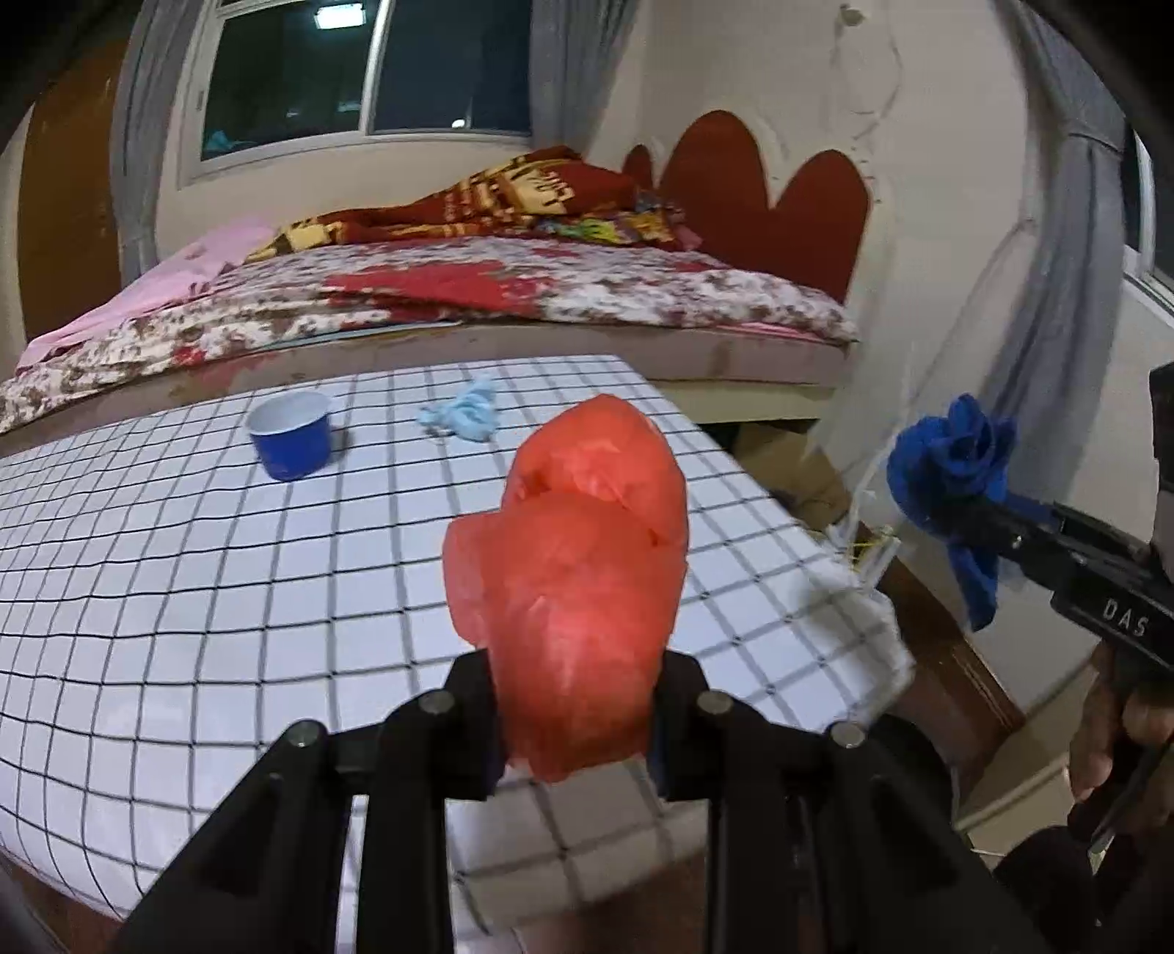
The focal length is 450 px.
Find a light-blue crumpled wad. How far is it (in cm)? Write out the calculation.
Pixel: (461, 416)
Opposite edges: (417, 417), (496, 409)
Apparent size = sqrt((496 - 417)^2 + (417 - 409)^2) = 79 px
True size: about 7.3 cm
Depth = focal length * true size / apparent size = 450 * 7.3 / 79 = 41.6 cm
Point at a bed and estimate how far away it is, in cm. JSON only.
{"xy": [513, 301], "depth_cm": 58.3}
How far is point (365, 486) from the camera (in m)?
0.329
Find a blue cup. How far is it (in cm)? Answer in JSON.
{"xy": [290, 434], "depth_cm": 29.9}
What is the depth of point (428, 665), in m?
0.218
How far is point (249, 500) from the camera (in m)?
0.298
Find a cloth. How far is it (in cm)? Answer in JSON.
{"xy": [950, 456], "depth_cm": 11.6}
